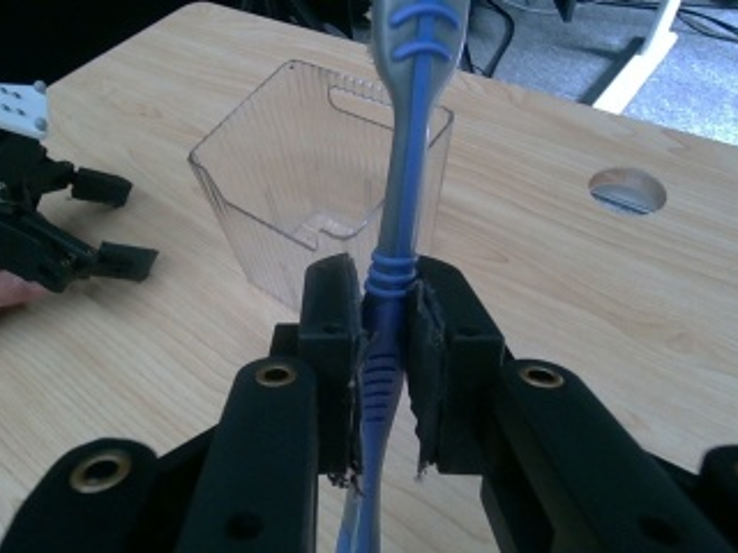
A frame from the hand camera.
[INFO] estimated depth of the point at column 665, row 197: 36.2 cm
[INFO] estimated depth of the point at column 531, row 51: 158.5 cm
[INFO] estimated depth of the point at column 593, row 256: 33.3 cm
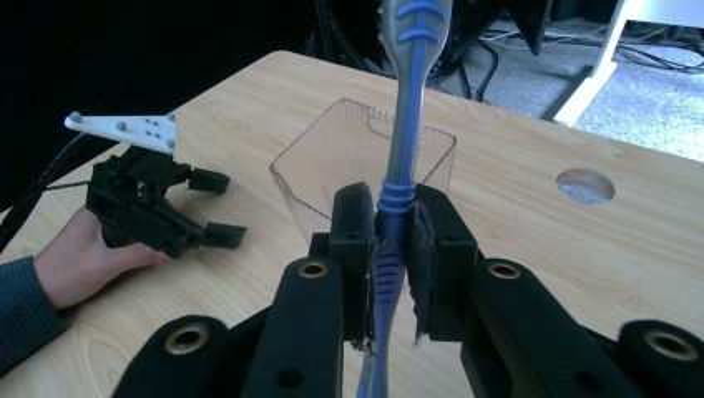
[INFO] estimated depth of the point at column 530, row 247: 31.0 cm
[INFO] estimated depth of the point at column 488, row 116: 43.8 cm
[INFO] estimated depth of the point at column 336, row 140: 31.5 cm
